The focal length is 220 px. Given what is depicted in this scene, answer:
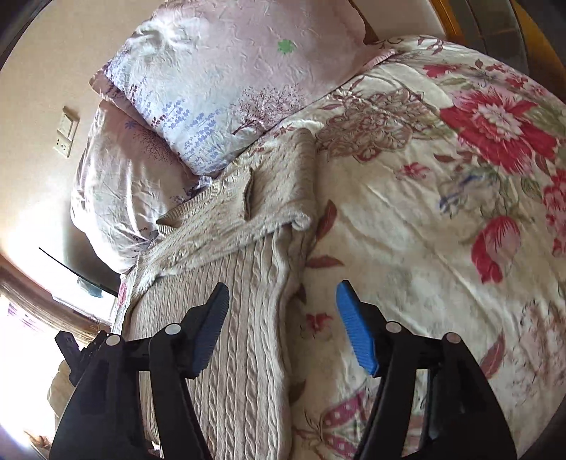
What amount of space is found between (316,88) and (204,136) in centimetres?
20.7

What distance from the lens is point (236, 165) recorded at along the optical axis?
1.269 feet

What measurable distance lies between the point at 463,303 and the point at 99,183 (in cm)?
62.5

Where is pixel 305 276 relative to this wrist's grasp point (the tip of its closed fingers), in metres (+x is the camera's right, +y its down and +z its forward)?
(0.017, 0.000, 0.037)

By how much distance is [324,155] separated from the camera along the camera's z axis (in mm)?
230

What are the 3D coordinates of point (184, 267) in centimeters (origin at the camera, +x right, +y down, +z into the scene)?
(-14.8, 5.7, 30.1)

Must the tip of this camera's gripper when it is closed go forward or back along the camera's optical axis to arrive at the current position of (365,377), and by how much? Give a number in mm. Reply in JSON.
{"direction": "back", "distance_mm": 30}

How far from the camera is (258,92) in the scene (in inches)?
11.31

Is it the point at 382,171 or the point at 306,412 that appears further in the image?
the point at 382,171

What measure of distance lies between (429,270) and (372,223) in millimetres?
57

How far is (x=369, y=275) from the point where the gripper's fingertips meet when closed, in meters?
0.06

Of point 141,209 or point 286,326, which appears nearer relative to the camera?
point 286,326

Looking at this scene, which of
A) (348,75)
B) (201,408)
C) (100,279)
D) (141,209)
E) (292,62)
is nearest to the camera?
(201,408)

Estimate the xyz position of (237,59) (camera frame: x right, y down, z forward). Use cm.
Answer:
(-6.5, -24.2, 23.8)

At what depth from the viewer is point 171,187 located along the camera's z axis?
415 mm

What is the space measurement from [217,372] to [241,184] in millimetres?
227

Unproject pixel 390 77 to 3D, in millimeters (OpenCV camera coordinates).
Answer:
(153, -217, 227)

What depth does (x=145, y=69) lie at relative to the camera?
9.97 inches

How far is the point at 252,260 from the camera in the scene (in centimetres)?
21.1

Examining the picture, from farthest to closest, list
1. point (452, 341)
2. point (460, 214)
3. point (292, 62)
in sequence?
point (292, 62)
point (460, 214)
point (452, 341)

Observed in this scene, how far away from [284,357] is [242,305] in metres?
0.07

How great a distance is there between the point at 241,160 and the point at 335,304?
0.32 metres

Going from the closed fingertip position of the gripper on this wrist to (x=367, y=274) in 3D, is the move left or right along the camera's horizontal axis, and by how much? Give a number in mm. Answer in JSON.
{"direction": "right", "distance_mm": 54}

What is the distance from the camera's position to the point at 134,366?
2.23 inches

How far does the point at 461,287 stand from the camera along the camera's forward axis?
0.09 metres

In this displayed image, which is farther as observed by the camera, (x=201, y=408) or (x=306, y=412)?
(x=201, y=408)

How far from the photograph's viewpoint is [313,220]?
0.18 metres
